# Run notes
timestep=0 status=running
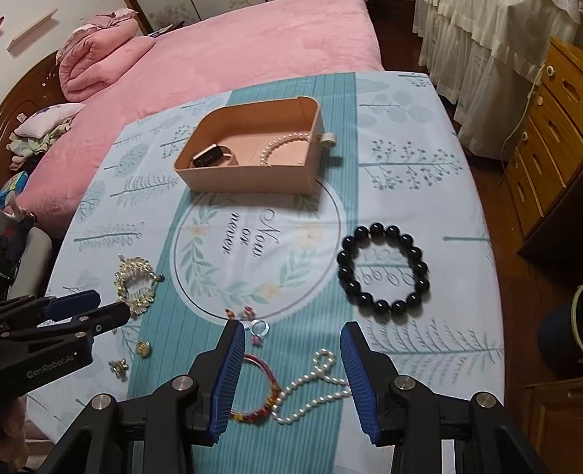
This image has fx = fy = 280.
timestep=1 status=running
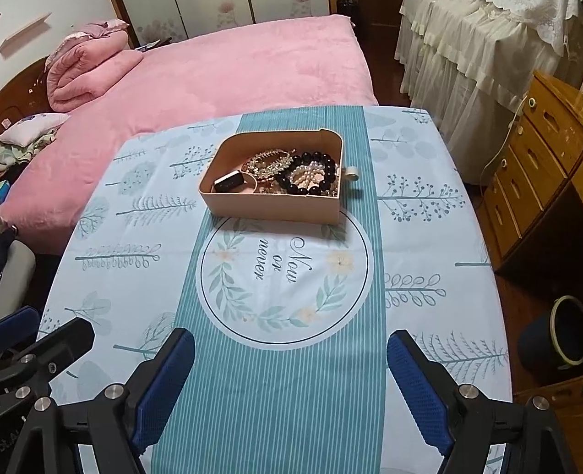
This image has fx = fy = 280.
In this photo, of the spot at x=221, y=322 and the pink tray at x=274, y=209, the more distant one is the pink tray at x=274, y=209.
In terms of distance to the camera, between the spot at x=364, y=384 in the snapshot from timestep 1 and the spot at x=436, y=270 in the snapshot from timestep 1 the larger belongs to the spot at x=436, y=270 in the snapshot from timestep 1.
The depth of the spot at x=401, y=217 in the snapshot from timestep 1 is 0.333 metres.
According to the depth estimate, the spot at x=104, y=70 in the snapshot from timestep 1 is 1.299 metres from the camera.
